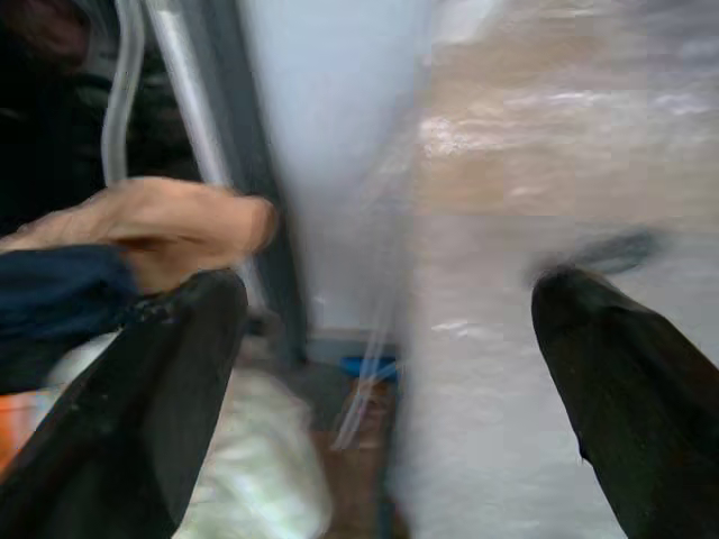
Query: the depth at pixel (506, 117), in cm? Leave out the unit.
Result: 18.9
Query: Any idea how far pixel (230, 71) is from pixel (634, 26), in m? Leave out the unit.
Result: 0.634
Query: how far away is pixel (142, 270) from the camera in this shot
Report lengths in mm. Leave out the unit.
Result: 389
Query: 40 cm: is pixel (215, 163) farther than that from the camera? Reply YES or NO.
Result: YES
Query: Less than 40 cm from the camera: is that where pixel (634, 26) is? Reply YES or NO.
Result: YES
